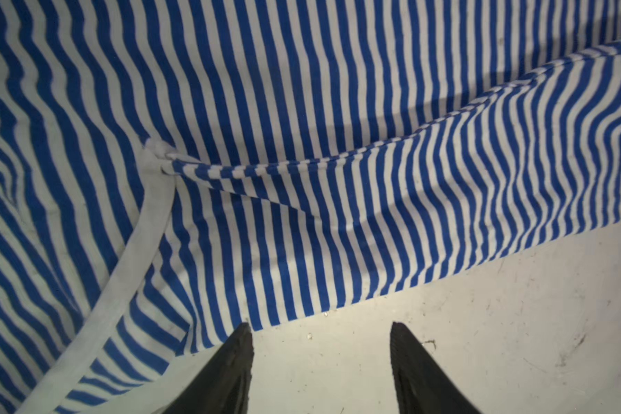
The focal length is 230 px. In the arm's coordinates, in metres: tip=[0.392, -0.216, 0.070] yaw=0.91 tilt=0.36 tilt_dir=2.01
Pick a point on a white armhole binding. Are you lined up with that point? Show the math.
White armhole binding: pixel (142, 251)
Going straight down, the gripper lands at: (314, 284)
Gap right in the picture ≈ -0.091 m
Gap up in the picture ≈ 0.022 m
Picture right, in the arm's axes = (cos(yaw), sin(yaw)) = (cos(0.91), sin(0.91)) = (0.614, 0.790)
Picture up, in the arm's axes = (-sin(yaw), cos(yaw)) = (-0.790, 0.614)
Move = gap right * picture right + gap up * picture up = -0.091 * (0.614, 0.790) + 0.022 * (-0.790, 0.614) = (-0.073, -0.058) m
Goal = tip + move = (0.392, -0.216) + (-0.073, -0.058) = (0.319, -0.274) m
Length of the move = sqrt((-0.073)^2 + (-0.058)^2) = 0.093 m
Lined up (within 0.02 m)? 0.093 >= 0.02, so no
